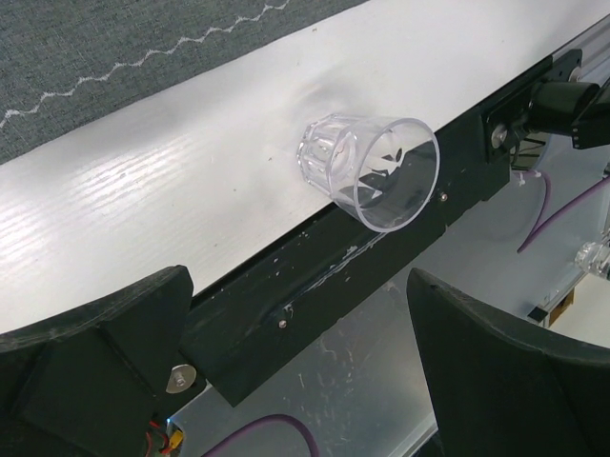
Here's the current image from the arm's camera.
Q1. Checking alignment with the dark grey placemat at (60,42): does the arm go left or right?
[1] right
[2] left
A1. 2

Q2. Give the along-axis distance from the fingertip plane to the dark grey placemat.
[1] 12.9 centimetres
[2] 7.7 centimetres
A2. 1

